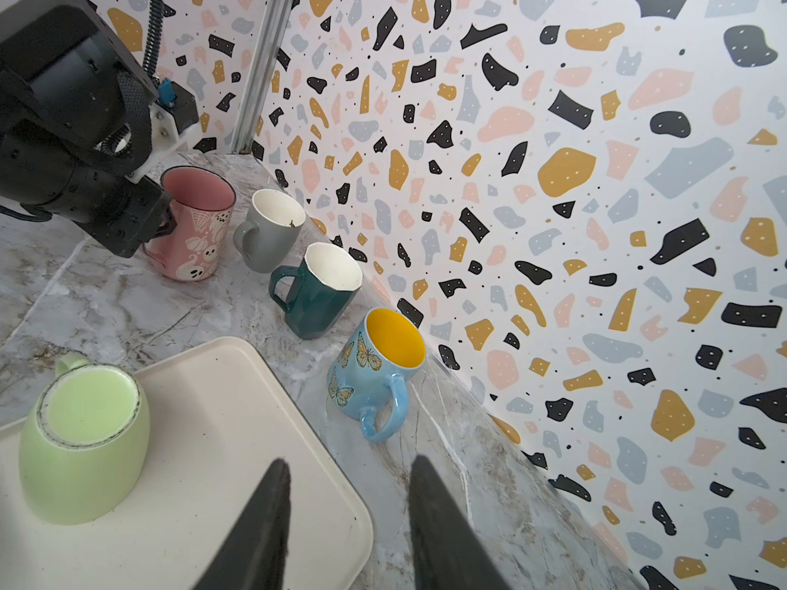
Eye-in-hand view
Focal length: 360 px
Prompt: Would a move to the left bring the gripper in line with the tray near (209,408)? Reply YES or NO.
Response: YES.

Prompt: What advance is still needed to bring the fingertips level with the tray near (209,408)?
Response: 0.215 metres.

Prompt: Relative to the TCP, is the green mug near (82,436) off to the right? Reply YES or NO.
Response: NO.

Prompt: would 0.07 metres of forward travel leave the gripper short of the green mug near (82,436)
Reply YES or NO.
Response: YES.

